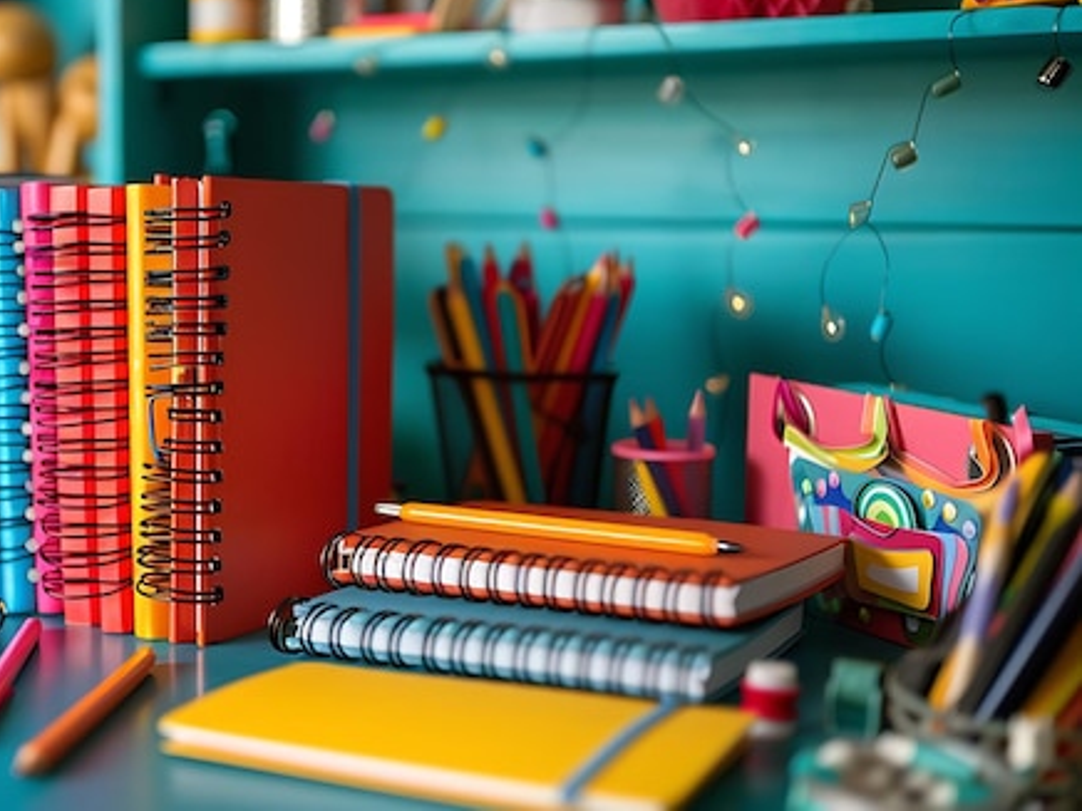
Q1. Relative to the camera, is the orange pen on desk near [564, 529] farther off than the spot at [842, 368]?
A1. No

Q2. how far away is the red spiral notebook near [591, 569] from the camera in this shot
A2. 1.078 metres

Q3. Measure the straight-line distance from the blue spiral notebook near [527, 641] to the red notebook cover near [90, 403].
A3. 0.253 metres

Q4. The red notebook cover near [90, 403] — depth?
A4. 1.183 metres

Q5. Estimate the distance between the camera and the blue spiral notebook near [527, 641].
A5. 1.052 metres

Q6. How far does the spot at [328, 343] lie from the point of view of this shot?
A6. 1.203 metres

Q7. how far is the orange pen on desk near [564, 529] from the red spiral notebook near [591, 569] in real life
A7. 0.062 metres

